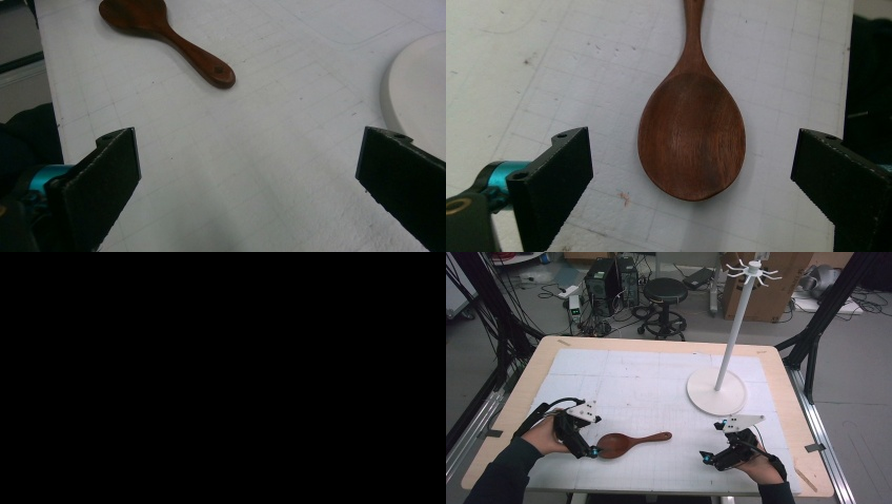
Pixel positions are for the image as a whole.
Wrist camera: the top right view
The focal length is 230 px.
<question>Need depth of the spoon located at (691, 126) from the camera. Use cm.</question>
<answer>16 centimeters</answer>
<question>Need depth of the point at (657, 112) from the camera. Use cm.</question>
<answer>16 centimeters</answer>
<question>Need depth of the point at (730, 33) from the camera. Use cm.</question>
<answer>20 centimeters</answer>
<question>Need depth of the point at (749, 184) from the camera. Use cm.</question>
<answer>16 centimeters</answer>
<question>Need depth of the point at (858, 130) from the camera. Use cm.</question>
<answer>27 centimeters</answer>
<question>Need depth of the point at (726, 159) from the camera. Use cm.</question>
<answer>15 centimeters</answer>
